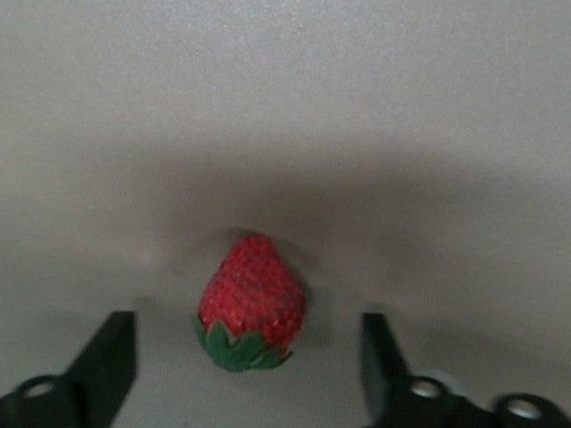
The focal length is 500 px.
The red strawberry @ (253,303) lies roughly 1.1 inches from the fingertips.
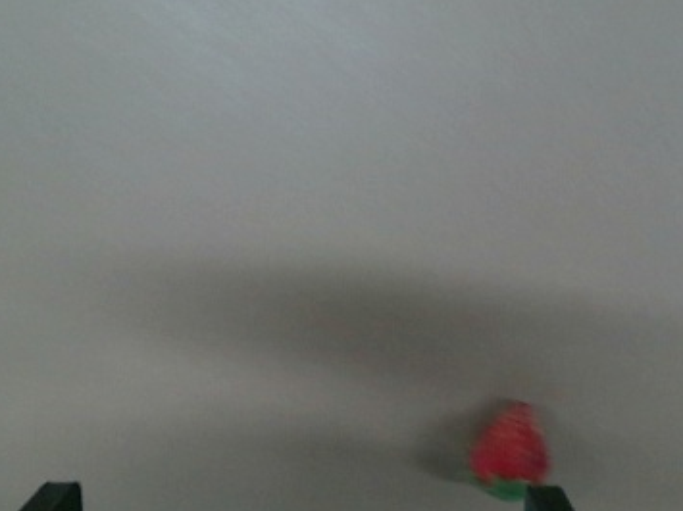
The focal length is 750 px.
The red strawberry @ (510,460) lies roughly 5.9 inches from the fingertips.
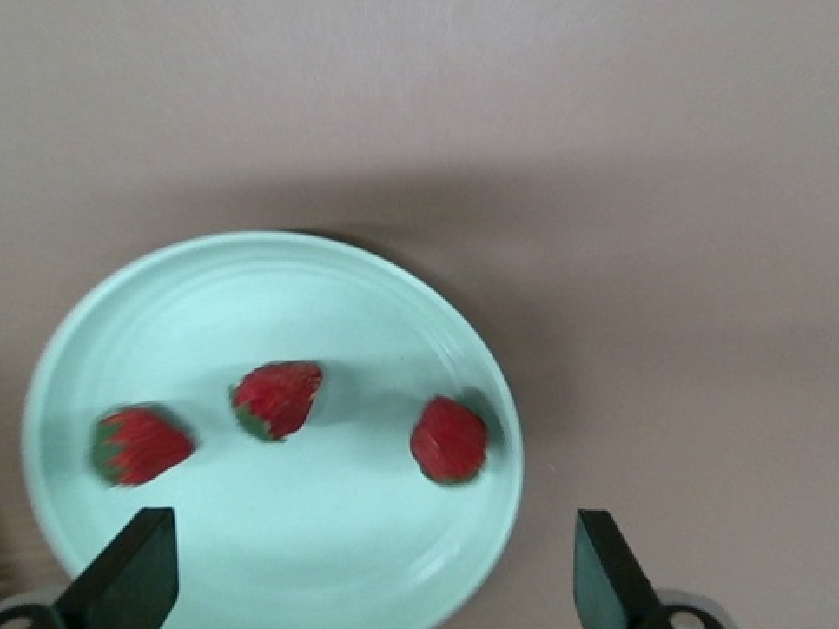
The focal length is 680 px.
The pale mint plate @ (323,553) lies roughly 6.2 inches from the fingertips.
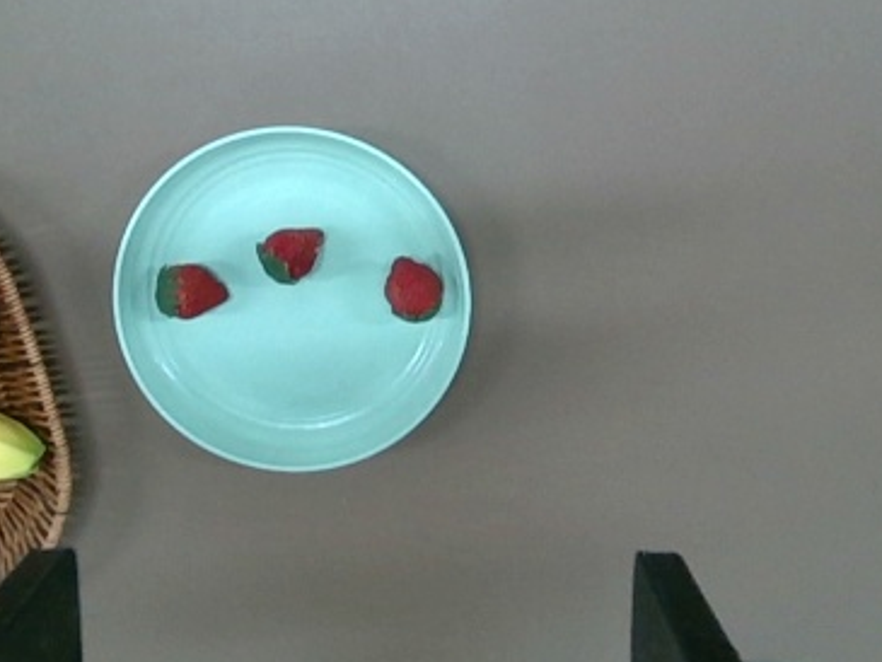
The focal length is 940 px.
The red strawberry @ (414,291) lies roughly 13.5 inches from the fingertips.
